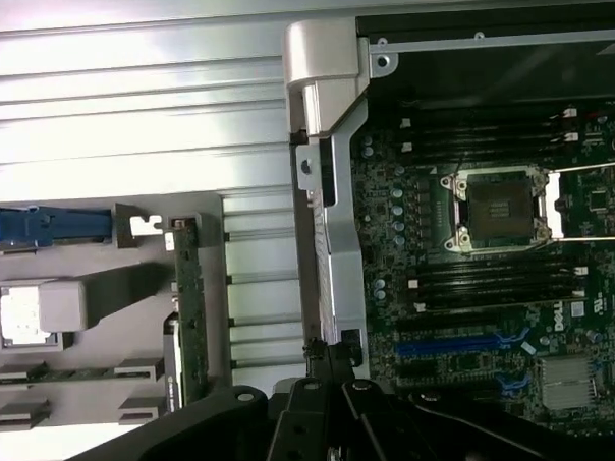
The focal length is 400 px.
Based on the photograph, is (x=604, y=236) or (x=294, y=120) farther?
(x=604, y=236)

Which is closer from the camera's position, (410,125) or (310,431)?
(310,431)

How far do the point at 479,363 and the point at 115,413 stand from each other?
1.100ft

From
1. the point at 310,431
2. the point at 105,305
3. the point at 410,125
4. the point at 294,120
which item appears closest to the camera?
the point at 310,431

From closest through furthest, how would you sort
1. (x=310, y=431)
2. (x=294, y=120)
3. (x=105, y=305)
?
1. (x=310, y=431)
2. (x=105, y=305)
3. (x=294, y=120)

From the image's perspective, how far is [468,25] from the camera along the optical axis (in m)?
0.20

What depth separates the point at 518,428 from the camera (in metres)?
0.09

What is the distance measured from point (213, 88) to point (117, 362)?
0.878 ft

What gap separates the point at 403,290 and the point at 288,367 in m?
0.13

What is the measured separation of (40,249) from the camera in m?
0.36

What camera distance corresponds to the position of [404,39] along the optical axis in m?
0.20

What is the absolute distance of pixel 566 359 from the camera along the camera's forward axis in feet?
1.16

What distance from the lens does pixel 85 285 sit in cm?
22.7

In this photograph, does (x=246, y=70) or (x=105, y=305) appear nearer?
(x=105, y=305)

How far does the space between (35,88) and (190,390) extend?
12.17 inches

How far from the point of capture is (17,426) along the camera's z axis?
340mm

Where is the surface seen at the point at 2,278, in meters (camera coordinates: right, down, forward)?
(-0.279, 0.044, 0.360)

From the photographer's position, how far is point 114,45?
367 millimetres

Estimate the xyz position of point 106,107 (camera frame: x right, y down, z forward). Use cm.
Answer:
(-18.6, -11.4, 36.8)

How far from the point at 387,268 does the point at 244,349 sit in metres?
0.15

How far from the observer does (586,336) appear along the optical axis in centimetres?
35.9

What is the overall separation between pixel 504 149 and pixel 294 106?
21.2 centimetres

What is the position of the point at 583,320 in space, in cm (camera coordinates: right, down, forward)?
(25.0, 8.1, 35.9)
